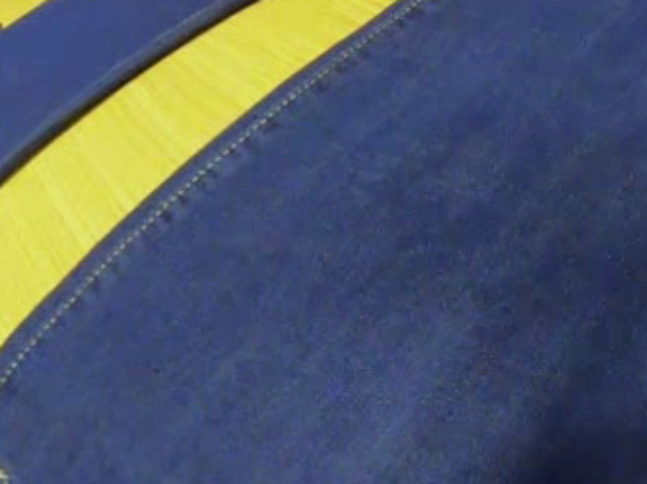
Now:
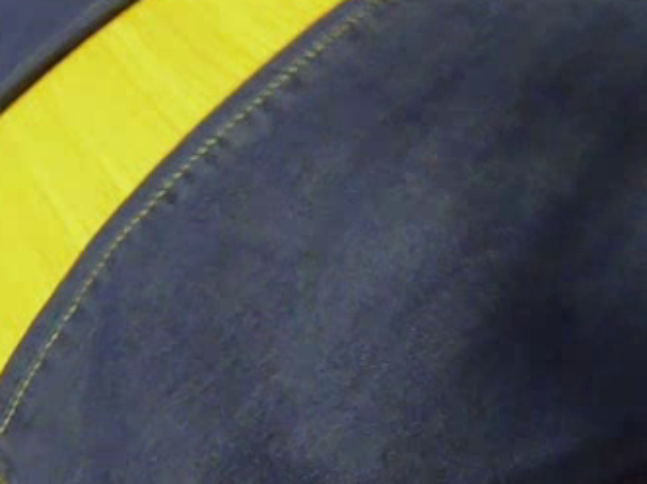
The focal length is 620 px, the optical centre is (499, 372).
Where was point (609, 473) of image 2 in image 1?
[528, 417]
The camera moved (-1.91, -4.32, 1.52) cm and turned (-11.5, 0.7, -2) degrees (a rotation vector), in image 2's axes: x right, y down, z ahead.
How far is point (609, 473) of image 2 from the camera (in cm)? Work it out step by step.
Match in image 1: (528, 417)
Lens distortion: too large to triangulate
Estimated depth ≈ 13.6 cm
